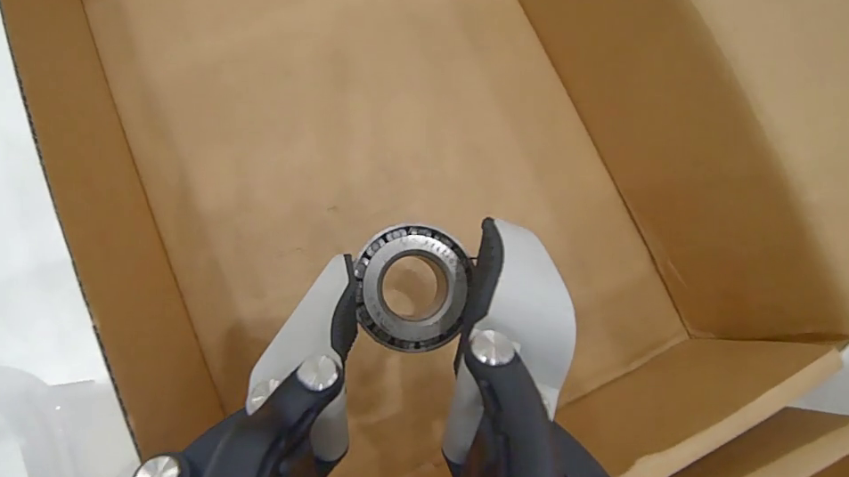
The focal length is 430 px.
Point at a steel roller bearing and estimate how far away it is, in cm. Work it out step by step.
Position in the image: (430, 327)
Endpoints: (413, 225), (413, 351)
Span in the image = 351 - 225 = 126 px
True span ≈ 3.6 cm
Distance = focal length · true span / span in the image = 430 · 3.6 / 126 = 12.3 cm
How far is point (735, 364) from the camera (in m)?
0.142
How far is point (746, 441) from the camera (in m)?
0.130
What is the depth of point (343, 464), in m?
0.171
